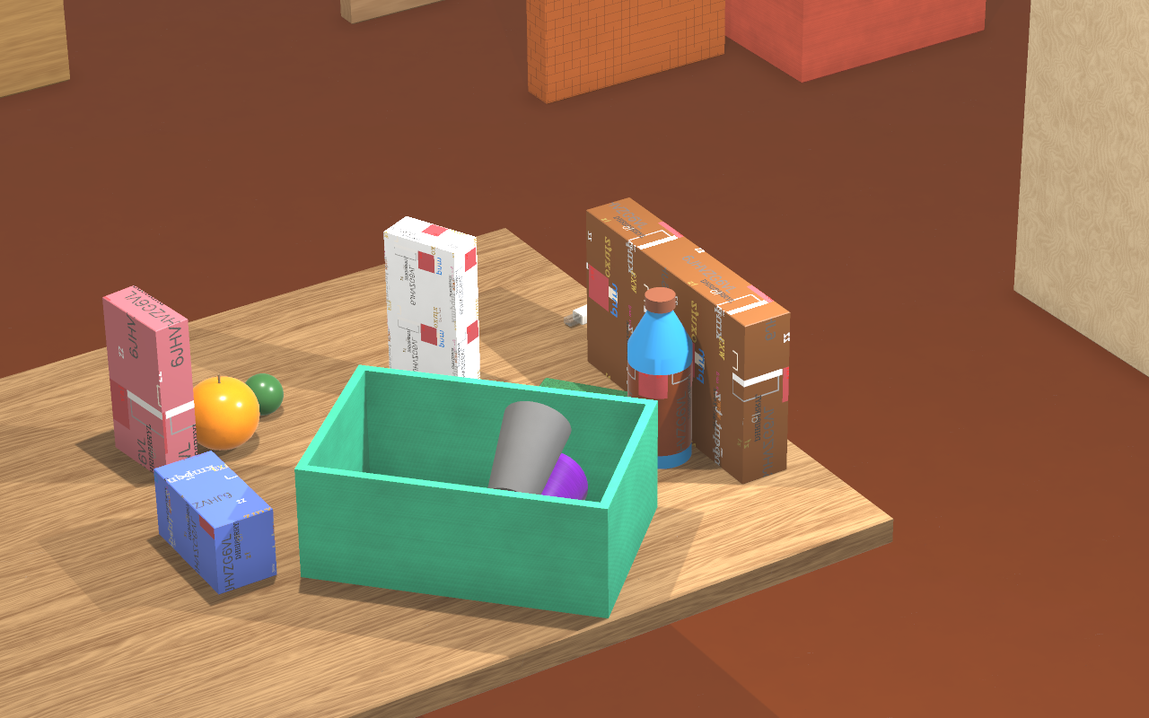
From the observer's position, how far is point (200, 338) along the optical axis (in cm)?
371.2

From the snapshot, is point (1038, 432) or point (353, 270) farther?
point (353, 270)

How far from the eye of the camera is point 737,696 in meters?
4.362

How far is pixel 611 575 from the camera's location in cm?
323.7

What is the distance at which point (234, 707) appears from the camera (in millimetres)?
3128

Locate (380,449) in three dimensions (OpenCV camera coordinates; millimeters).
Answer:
(-192, 89, 3451)

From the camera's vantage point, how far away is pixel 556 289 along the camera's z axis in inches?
149.54

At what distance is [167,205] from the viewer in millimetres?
5538

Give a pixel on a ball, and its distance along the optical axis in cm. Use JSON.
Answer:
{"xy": [267, 392], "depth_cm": 354.6}

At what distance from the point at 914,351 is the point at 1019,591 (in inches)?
25.11

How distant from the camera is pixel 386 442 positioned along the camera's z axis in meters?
3.445

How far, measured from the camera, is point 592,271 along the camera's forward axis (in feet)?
11.794

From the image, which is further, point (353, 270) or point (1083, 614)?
point (353, 270)

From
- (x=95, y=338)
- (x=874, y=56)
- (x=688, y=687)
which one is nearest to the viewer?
(x=688, y=687)

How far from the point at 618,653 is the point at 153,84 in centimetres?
186.7

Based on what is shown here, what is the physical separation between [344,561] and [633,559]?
275 mm

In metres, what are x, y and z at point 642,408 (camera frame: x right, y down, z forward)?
(0.065, 0.048, 3.351)

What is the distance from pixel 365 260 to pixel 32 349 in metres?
0.546
